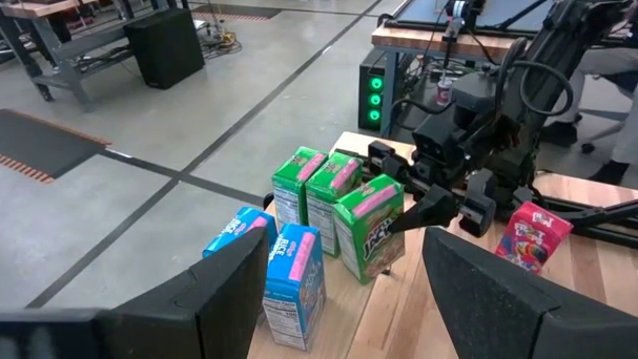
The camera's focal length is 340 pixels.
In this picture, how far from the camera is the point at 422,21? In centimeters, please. 165.9 cm
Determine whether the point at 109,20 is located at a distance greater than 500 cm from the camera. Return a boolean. false
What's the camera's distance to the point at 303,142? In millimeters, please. 2459 mm
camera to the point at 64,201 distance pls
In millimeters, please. 2078 mm
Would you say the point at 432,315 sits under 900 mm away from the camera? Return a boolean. true
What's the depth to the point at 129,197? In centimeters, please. 207.4 cm
